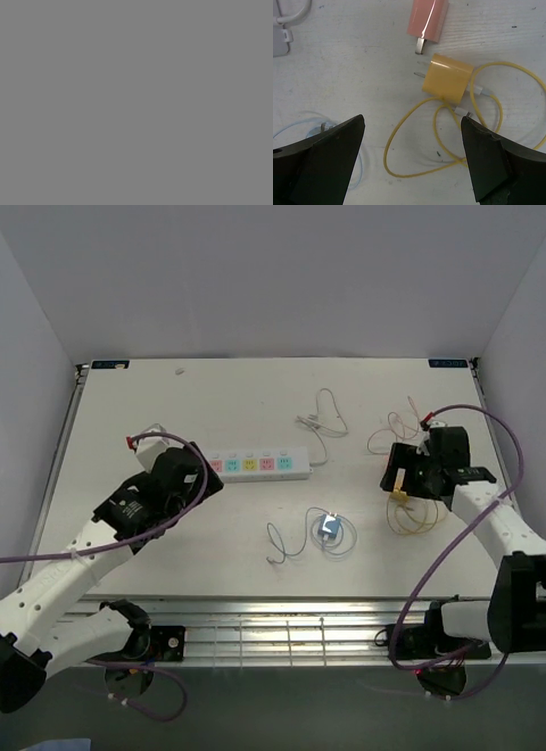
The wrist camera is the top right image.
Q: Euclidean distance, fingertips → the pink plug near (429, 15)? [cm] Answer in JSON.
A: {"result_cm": 9.1}
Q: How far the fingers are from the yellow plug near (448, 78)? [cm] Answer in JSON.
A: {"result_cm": 5.8}
